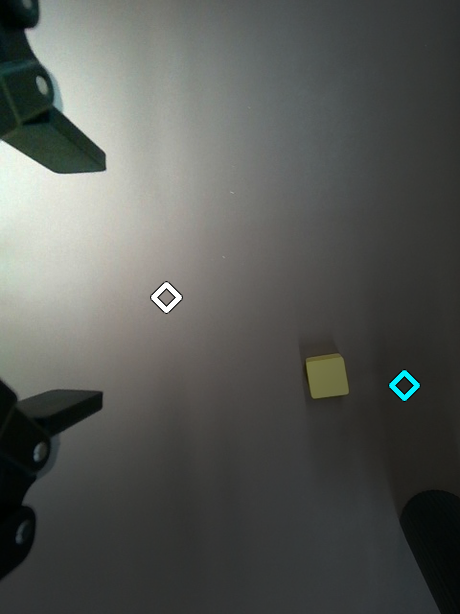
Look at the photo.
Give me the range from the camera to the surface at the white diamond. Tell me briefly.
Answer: About 0.584 m from the camera.
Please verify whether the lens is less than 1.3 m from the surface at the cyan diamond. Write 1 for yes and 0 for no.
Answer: 1
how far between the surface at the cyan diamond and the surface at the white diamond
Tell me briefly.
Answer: Close to 0.373 m.
